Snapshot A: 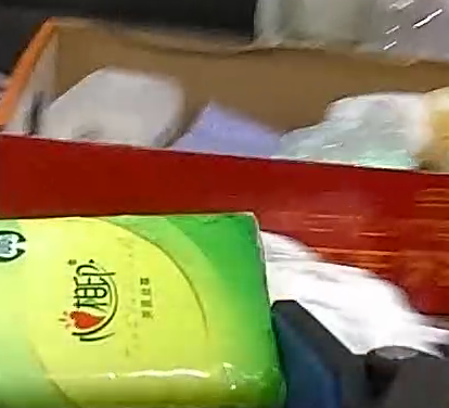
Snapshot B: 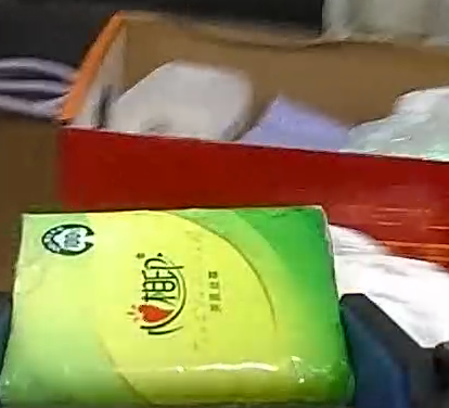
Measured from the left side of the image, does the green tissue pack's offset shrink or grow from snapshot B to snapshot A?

Shrink

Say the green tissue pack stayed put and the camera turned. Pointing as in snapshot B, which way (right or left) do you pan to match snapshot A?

Right

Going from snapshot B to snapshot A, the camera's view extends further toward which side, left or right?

Right

